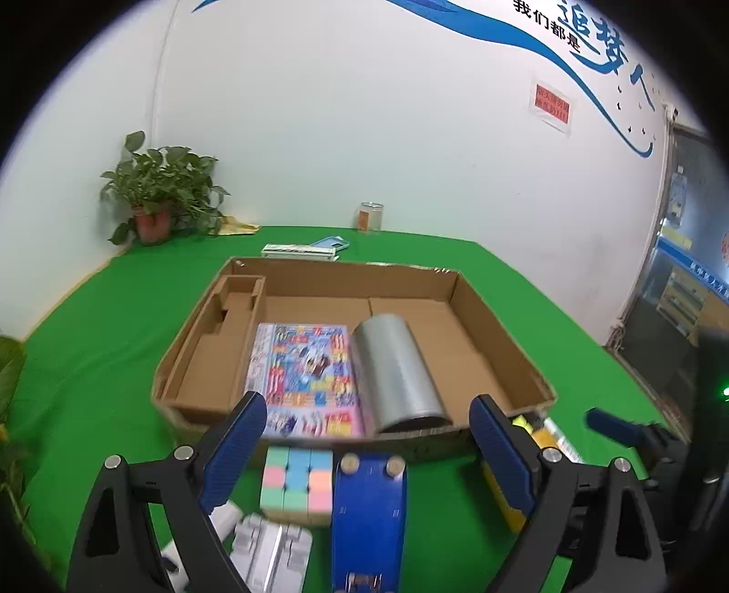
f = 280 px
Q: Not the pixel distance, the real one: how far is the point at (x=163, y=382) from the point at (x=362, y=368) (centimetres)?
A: 20.7 cm
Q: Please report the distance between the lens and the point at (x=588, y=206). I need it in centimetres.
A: 103.8 cm
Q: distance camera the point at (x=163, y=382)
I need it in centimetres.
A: 21.1 cm
